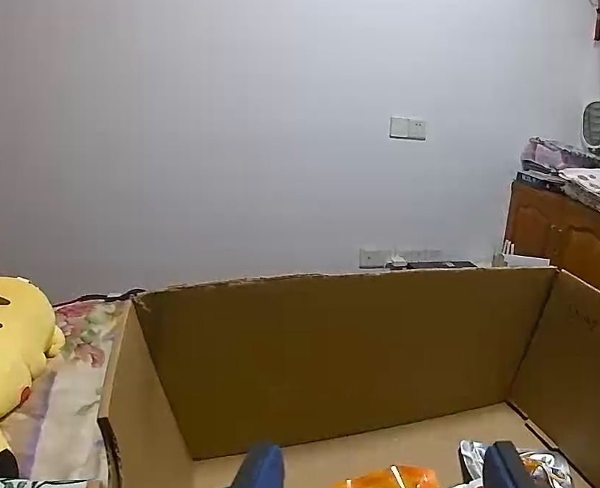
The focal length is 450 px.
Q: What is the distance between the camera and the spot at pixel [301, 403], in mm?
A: 281 millimeters
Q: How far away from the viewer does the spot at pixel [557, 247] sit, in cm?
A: 171.2 centimeters
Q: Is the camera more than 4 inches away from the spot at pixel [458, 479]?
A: Yes
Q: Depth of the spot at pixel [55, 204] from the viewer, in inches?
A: 66.6 inches
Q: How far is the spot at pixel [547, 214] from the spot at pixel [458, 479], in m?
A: 1.846 meters
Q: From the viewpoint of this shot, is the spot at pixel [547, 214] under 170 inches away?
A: Yes
